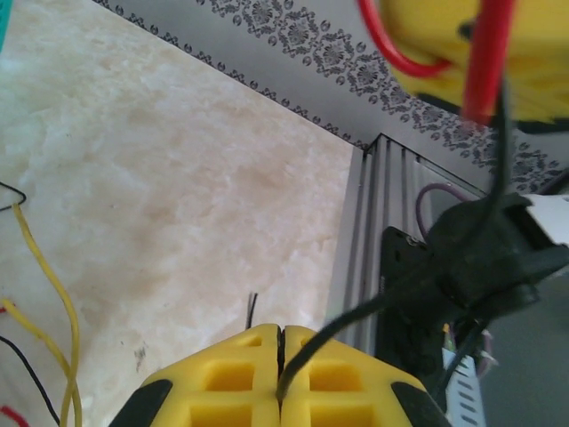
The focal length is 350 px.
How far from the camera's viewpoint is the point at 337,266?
1.212 feet

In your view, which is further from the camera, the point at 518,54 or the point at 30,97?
the point at 30,97

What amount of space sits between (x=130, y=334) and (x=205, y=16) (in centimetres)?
47.5

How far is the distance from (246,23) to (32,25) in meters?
0.27

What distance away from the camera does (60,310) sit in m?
0.23

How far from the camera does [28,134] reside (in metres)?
0.30

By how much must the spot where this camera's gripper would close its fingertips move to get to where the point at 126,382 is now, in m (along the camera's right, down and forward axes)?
(-0.099, 0.073, 0.130)

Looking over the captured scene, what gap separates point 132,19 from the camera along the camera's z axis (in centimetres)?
55.1

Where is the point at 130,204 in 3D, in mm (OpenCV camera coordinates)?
(-129, -11, 304)

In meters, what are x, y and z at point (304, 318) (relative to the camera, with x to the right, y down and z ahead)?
(0.023, 0.090, 0.307)

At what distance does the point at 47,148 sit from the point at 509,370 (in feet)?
1.68

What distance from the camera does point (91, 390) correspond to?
0.701ft

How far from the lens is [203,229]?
32.0cm

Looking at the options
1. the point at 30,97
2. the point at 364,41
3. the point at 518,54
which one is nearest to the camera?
the point at 518,54

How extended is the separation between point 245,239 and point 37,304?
6.65 inches

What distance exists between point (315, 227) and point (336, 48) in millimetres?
290

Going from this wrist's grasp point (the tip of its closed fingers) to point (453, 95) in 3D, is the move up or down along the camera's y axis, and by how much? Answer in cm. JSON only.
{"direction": "up", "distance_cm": 6.6}

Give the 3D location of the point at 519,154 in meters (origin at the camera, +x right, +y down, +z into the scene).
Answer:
(0.380, -0.098, 0.545)

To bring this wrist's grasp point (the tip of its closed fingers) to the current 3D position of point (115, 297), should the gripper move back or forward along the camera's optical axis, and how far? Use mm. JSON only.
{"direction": "forward", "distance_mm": 159}

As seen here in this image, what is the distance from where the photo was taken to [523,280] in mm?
241

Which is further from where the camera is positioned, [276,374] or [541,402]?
[541,402]

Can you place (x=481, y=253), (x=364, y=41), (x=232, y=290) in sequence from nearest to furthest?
(x=481, y=253), (x=232, y=290), (x=364, y=41)

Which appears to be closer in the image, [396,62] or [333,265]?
[396,62]

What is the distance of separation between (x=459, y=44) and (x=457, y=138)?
21.81 inches

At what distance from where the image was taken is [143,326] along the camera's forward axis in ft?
0.81

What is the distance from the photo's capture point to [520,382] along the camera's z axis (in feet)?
1.21

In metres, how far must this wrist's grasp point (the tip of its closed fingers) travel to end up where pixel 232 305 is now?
0.20
